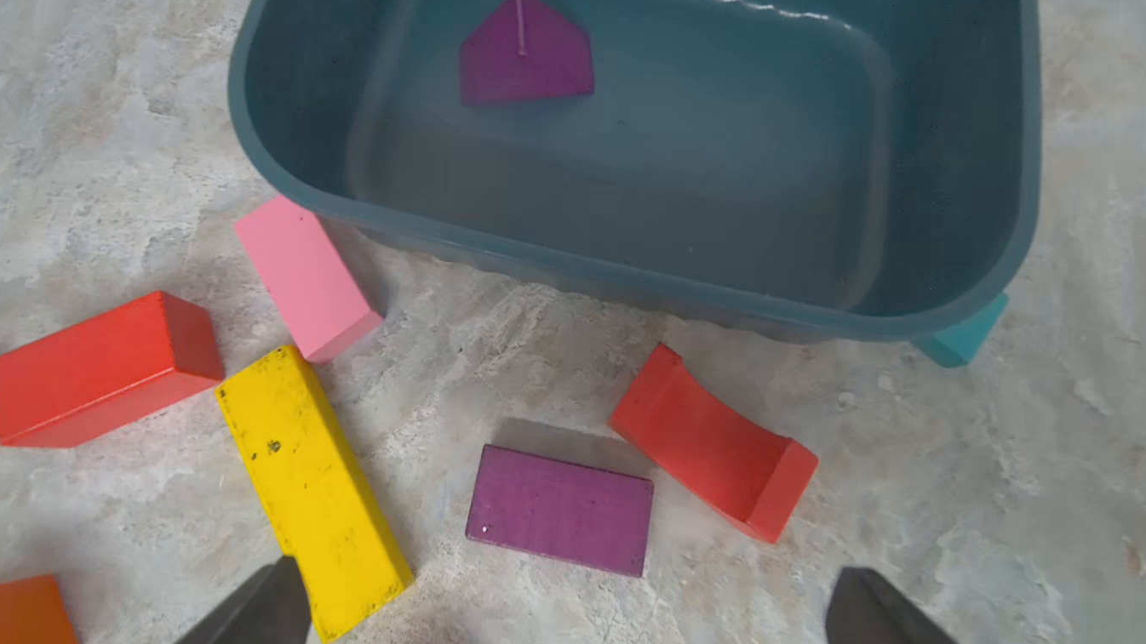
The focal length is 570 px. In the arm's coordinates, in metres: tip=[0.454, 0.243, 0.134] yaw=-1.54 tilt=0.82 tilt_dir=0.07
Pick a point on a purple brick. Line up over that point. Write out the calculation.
Purple brick: at (558, 509)
Going straight down, the gripper lands at: (584, 537)
Offset right in the picture ≈ -0.009 m
Offset up in the picture ≈ 0.008 m
Picture right, in the arm's axes = (cos(yaw), sin(yaw)) = (cos(-1.54), sin(-1.54)) = (0.031, -1.000)
Picture up, in the arm's axes = (-sin(yaw), cos(yaw)) = (1.000, 0.031)
Move = offset right × picture right + offset up × picture up = -0.009 × (0.031, -1.000) + 0.008 × (1.000, 0.031) = (0.008, 0.009) m
New position = tip + move = (0.454, 0.243) + (0.008, 0.009) = (0.462, 0.252) m
Distance to move = √(0.008² + 0.009²) = 0.012 m
Lined up already (within 0.02 m)? 0.012 < 0.02, so yes
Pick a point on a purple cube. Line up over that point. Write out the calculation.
Purple cube: at (524, 55)
Going straight down, the gripper lands at: (584, 537)
Offset right in the picture ≈ -0.024 m
Offset up in the picture ≈ 0.161 m
Picture right, in the arm's axes = (cos(yaw), sin(yaw)) = (cos(-1.54), sin(-1.54)) = (0.031, -1.000)
Picture up, in the arm's axes = (-sin(yaw), cos(yaw)) = (1.000, 0.031)
Move = offset right × picture right + offset up × picture up = -0.024 × (0.031, -1.000) + 0.161 × (1.000, 0.031) = (0.160, 0.029) m
New position = tip + move = (0.454, 0.243) + (0.160, 0.029) = (0.614, 0.272) m
Distance to move = √(0.160² + 0.029²) = 0.163 m
Lined up already (within 0.02 m)? 0.163 ≥ 0.02, so no
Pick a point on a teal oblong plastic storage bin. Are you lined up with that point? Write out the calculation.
Teal oblong plastic storage bin: at (786, 179)
Going straight down, the gripper lands at: (584, 537)
Offset right in the picture ≈ 0.083 m
Offset up in the picture ≈ 0.127 m
Picture right, in the arm's axes = (cos(yaw), sin(yaw)) = (cos(-1.54), sin(-1.54)) = (0.031, -1.000)
Picture up, in the arm's axes = (-sin(yaw), cos(yaw)) = (1.000, 0.031)
Move = offset right × picture right + offset up × picture up = 0.083 × (0.031, -1.000) + 0.127 × (1.000, 0.031) = (0.130, -0.079) m
New position = tip + move = (0.454, 0.243) + (0.130, -0.079) = (0.584, 0.164) m
Distance to move = √(0.130² + (-0.079)²) = 0.152 m
Lined up (within 0.02 m)? 0.152 ≥ 0.02, so no
